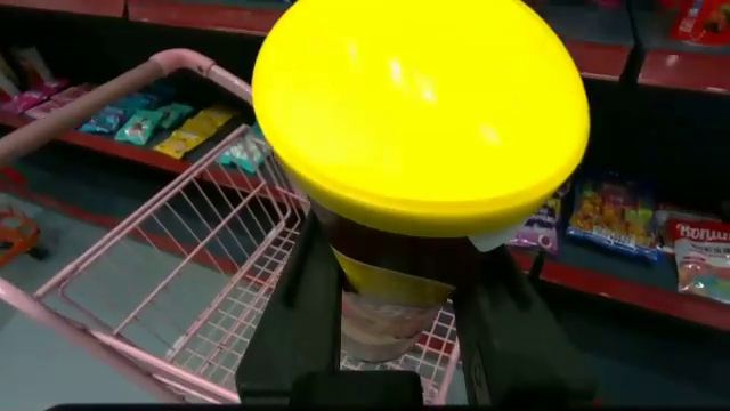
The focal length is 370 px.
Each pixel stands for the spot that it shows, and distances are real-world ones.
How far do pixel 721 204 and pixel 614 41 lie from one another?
1.902ft

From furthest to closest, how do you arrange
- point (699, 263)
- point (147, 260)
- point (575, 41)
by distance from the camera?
point (147, 260)
point (699, 263)
point (575, 41)

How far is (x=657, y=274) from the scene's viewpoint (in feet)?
2.235

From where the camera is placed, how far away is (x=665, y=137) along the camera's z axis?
0.756m

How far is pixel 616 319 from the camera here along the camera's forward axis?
3.380 feet

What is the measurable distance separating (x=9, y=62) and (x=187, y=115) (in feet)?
2.718

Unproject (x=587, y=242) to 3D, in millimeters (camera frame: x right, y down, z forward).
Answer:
(442, 60, 729)

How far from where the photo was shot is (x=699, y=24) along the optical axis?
1.442 ft

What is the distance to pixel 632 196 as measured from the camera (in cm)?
77.9

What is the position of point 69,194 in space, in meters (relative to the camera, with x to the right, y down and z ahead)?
(-1.296, -0.078, 1.583)

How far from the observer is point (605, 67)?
460 mm

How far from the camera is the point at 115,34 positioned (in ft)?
3.809

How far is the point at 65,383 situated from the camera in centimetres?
111.0

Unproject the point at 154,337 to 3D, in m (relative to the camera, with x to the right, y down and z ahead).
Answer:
(-0.660, 0.389, 1.136)

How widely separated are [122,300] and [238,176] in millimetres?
768

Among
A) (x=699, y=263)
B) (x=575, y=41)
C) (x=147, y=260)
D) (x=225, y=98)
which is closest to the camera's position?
(x=575, y=41)

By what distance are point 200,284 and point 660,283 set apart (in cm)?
129.9

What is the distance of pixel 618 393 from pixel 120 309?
153.2cm

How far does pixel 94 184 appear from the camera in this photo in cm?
159.1

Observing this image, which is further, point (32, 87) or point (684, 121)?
point (32, 87)

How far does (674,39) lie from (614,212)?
38.3cm

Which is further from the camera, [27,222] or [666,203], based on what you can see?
[27,222]

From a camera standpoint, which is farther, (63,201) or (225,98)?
(63,201)
